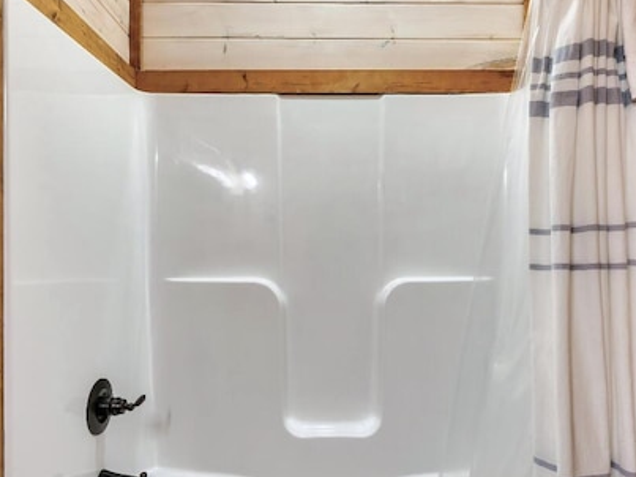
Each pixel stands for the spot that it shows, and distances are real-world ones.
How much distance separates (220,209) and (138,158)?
1.01 ft

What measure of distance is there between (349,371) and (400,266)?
0.39m

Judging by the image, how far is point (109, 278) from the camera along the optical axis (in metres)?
1.25

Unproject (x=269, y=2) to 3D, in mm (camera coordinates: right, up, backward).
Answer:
(-167, 807, -1545)

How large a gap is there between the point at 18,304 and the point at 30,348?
0.34ft

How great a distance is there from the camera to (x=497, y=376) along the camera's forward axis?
1.05m

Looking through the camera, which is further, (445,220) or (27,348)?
(445,220)

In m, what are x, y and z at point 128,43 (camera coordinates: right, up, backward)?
(-0.63, 0.65, -1.51)

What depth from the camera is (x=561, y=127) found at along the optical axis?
2.97ft

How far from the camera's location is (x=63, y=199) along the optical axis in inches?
40.4

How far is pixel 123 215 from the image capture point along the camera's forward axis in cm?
135

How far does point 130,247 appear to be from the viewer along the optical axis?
1394 millimetres

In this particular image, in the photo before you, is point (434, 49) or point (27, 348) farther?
point (434, 49)

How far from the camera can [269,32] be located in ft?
5.06

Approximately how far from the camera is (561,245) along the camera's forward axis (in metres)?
0.91

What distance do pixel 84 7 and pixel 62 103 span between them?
37cm

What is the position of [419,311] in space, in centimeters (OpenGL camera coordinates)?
(34, -24, -150)

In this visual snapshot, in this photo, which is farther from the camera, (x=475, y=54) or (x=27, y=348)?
(x=475, y=54)

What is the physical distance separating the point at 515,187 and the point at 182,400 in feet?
3.95

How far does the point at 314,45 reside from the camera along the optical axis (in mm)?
1543

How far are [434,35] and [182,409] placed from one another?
59.8 inches
